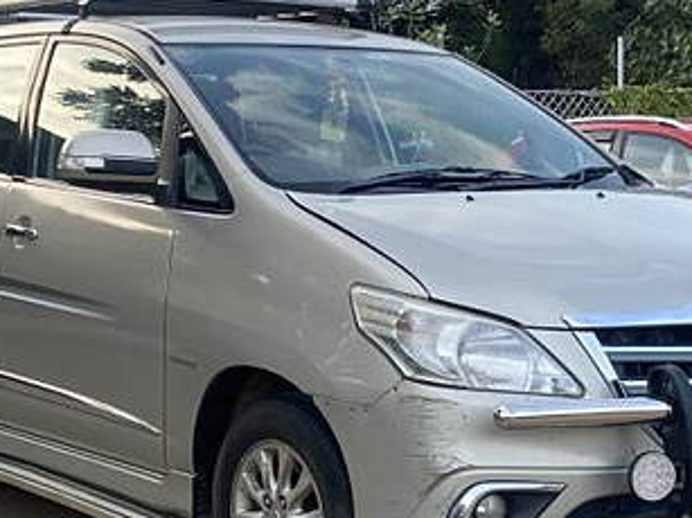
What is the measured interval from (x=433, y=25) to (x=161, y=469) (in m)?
35.6

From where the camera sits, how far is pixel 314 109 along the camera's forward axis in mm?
5797

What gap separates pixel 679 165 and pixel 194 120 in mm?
5646

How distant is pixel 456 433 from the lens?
4556 mm

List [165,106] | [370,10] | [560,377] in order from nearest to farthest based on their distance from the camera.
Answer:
1. [560,377]
2. [165,106]
3. [370,10]

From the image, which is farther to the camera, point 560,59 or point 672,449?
point 560,59

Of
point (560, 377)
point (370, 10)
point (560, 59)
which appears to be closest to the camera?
point (560, 377)

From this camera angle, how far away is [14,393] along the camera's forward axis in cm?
615

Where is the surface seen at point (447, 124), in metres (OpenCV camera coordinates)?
(0.36, -0.47, 6.02)

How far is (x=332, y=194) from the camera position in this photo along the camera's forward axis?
17.4ft

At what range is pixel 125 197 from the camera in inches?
225

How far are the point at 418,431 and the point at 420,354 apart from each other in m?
0.21

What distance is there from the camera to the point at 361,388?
4.71 m

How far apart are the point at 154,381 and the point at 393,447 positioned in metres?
1.12

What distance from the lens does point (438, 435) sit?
4.56 m

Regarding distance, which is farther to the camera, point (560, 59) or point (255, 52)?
point (560, 59)

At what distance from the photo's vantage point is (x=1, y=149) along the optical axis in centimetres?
648

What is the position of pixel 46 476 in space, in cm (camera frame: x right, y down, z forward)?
(-106, 77, 601)

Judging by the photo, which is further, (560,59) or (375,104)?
(560,59)

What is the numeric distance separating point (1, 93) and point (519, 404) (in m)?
2.93

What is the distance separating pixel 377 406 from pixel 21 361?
6.28 ft

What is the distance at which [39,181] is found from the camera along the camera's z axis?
6.18m

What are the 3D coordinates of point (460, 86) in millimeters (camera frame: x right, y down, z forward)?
(432, -648, 6400)
